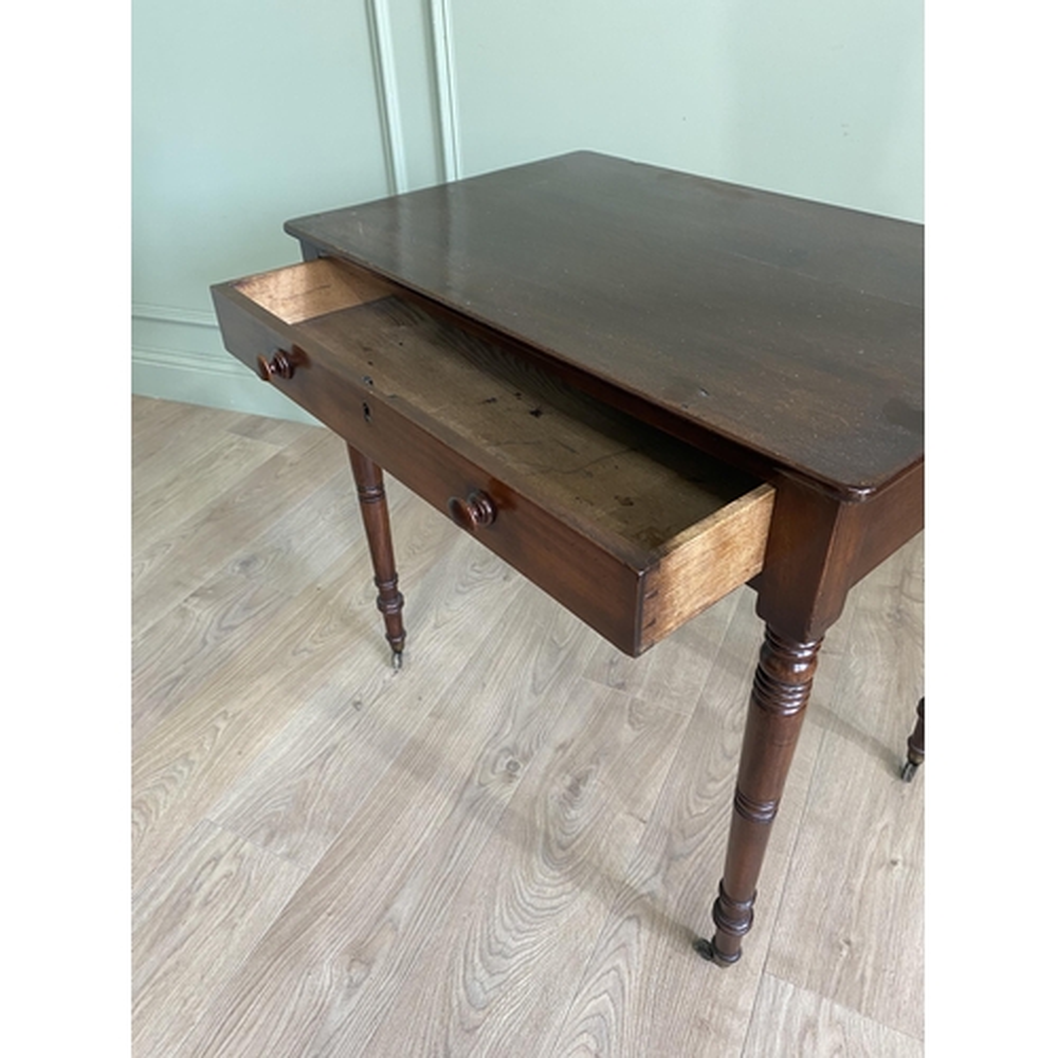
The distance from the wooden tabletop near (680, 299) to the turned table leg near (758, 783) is 2.1ft.
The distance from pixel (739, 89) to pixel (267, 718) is 4.8ft.
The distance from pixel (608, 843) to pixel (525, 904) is 0.6ft.
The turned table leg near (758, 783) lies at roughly 5.2ft from the camera.
